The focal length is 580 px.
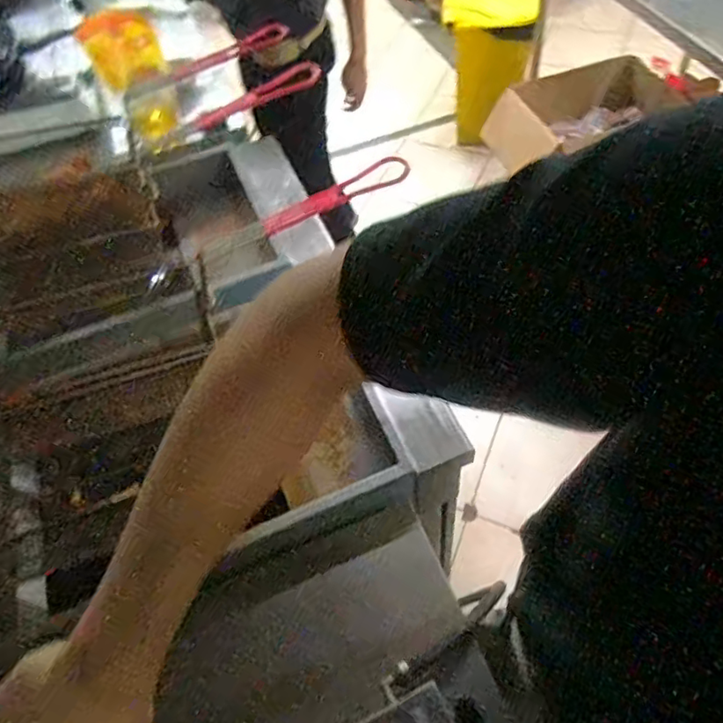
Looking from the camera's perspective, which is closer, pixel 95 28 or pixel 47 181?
pixel 47 181

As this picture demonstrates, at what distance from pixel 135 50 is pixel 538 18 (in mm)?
1489

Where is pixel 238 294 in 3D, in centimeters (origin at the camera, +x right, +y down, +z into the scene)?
(-20.3, -11.1, 97.8)

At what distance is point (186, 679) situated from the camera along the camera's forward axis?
635 millimetres

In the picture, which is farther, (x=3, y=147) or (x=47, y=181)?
(x=3, y=147)

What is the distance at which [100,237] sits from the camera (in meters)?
1.022

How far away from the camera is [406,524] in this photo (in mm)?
784

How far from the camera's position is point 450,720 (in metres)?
0.591

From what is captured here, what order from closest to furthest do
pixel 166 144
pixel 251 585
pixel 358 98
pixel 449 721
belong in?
pixel 449 721 < pixel 251 585 < pixel 166 144 < pixel 358 98

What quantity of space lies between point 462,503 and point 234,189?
0.962 metres

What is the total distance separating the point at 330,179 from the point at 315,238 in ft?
2.661

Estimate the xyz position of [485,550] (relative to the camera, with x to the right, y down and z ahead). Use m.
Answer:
(0.337, 0.510, 1.563)

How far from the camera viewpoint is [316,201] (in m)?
0.751

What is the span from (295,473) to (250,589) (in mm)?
158

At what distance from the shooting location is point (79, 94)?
4.313 ft

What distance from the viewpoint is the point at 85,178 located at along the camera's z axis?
103.3cm

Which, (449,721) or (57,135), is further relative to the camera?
(57,135)

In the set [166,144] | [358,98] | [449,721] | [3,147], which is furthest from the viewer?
[358,98]

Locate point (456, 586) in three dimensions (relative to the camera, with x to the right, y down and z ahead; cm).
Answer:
(25.5, 59.9, 154.5)

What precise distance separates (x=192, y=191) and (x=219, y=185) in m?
0.056

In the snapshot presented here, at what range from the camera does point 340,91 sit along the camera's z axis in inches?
60.84

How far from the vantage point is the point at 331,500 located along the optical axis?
0.791m

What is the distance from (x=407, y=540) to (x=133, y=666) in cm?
34.9
